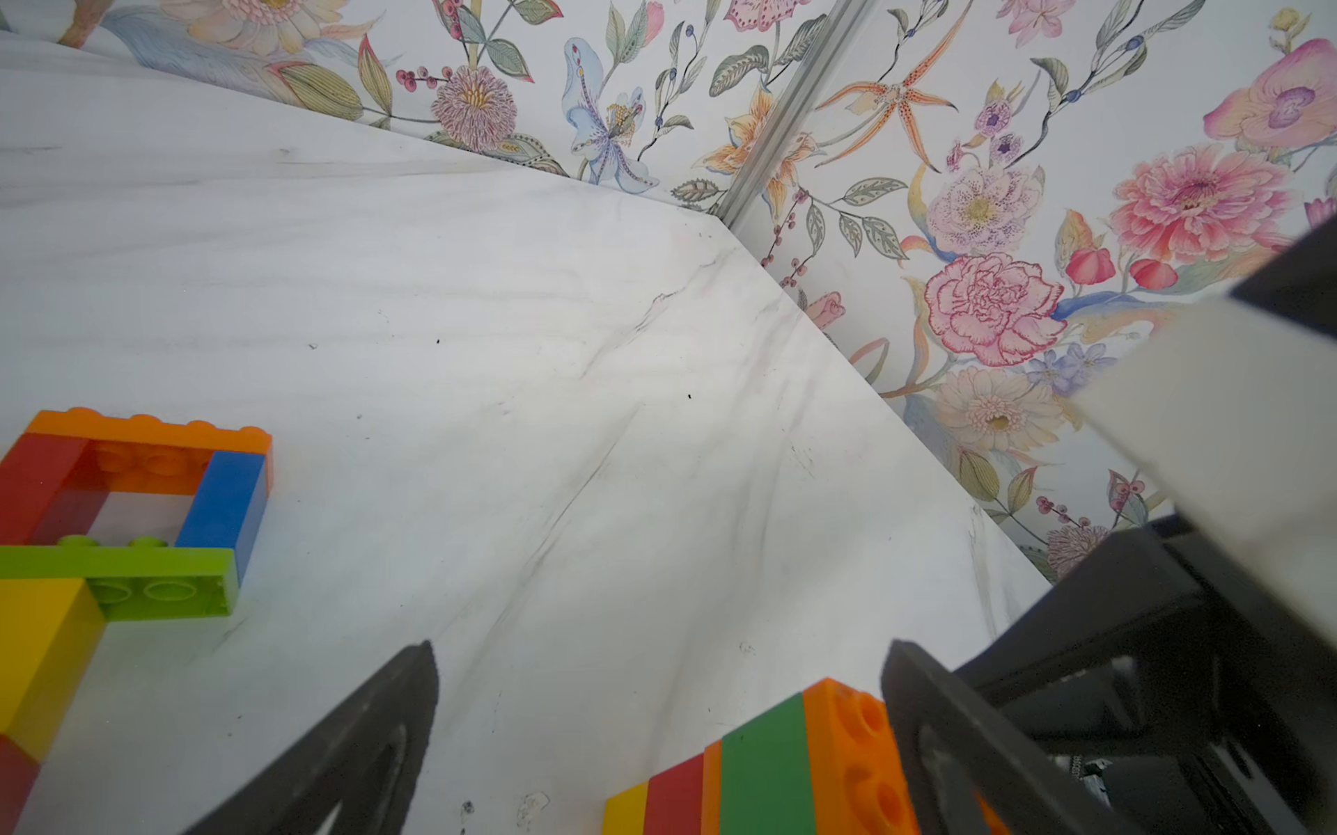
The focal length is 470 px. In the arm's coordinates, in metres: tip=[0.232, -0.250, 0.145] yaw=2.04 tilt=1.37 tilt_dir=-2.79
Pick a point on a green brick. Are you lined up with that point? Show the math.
Green brick: pixel (759, 746)
Spot straight below the gripper: (485, 818)
Error right in the picture ≈ 0.042 m
Error up in the picture ≈ -0.001 m
Picture right, in the arm's axes = (cos(yaw), sin(yaw)) = (cos(2.04), sin(2.04)) = (-0.452, 0.892)
Picture up, in the arm's axes = (-sin(yaw), cos(yaw)) = (-0.892, -0.452)
Move = error right × picture right + error up × picture up = 0.042 × (-0.452, 0.892) + (-0.001) × (-0.892, -0.452) = (-0.018, 0.038) m
Goal = tip + move = (0.232, -0.250) + (-0.018, 0.038) = (0.214, -0.212) m
Length of the move = √((-0.018)² + 0.038²) = 0.042 m
Lined up (within 0.02 m)? 0.042 ≥ 0.02, so no
